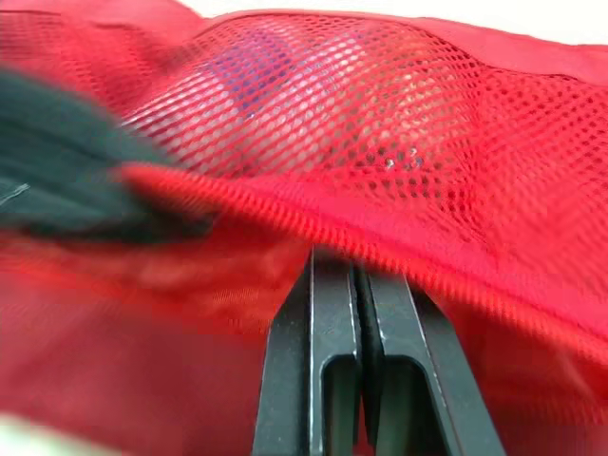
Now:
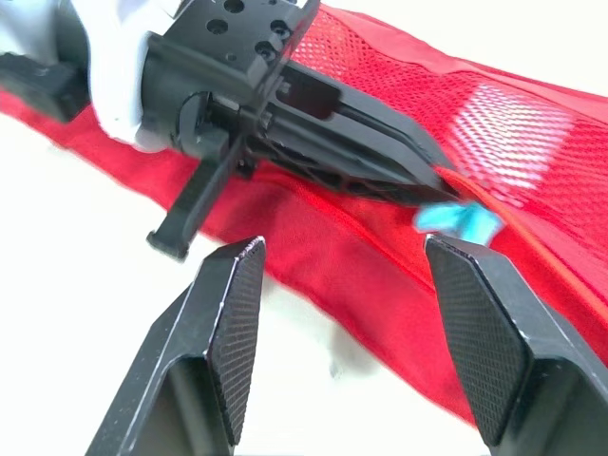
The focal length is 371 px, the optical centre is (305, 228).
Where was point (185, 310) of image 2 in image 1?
on the gripper
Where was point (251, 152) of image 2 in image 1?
out of view
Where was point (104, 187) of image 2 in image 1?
out of view
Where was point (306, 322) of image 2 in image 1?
out of view
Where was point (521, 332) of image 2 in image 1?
on the gripper
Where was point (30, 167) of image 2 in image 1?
out of view
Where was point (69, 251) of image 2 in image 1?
out of view
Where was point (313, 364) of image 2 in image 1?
out of view
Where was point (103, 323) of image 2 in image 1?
out of view
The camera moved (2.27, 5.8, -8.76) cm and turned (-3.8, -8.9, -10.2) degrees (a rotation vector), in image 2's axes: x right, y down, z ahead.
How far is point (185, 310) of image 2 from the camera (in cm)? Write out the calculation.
Same point in image 1: it moves with the camera, so can't triangulate
Depth by eye ≈ 6.7 cm
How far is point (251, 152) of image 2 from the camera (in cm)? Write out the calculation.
Same point in image 1: out of view, so can't triangulate
Depth by eye ≈ 13.2 cm
